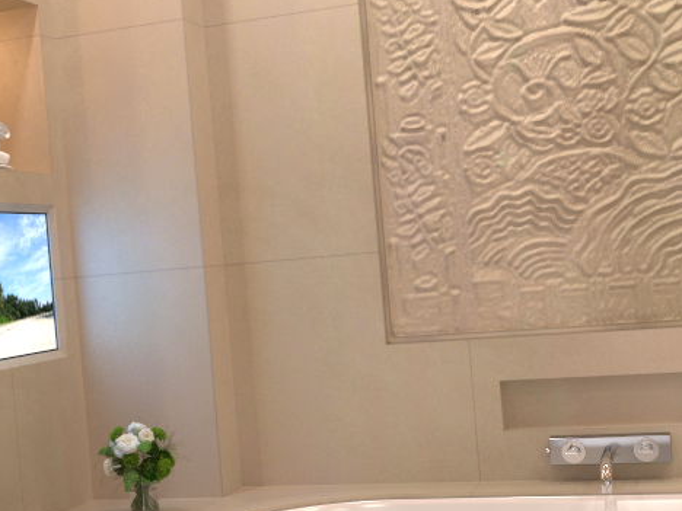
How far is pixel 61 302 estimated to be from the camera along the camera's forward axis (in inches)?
131

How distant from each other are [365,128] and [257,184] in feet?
1.06

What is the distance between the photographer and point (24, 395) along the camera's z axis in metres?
3.09

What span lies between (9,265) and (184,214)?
18.9 inches

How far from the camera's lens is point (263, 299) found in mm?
3437

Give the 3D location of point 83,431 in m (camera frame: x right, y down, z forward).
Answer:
(-0.68, 0.47, 3.39)

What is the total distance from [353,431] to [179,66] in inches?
41.4

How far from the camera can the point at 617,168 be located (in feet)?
10.6

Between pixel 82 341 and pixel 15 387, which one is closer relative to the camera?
pixel 15 387

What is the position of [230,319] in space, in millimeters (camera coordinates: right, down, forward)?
(-296, 172, 3460)

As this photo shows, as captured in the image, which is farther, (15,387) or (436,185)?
(436,185)

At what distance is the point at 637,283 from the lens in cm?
323

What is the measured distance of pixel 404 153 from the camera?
3361 millimetres

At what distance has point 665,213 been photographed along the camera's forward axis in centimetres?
321

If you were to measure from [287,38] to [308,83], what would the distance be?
0.13 meters

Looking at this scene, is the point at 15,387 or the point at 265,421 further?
the point at 265,421

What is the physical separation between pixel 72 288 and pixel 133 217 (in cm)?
26

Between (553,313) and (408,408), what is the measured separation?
43cm

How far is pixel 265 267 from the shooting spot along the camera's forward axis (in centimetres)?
343

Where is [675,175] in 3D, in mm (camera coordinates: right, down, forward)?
(796, -190, 3204)

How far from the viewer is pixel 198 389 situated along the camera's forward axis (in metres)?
3.33
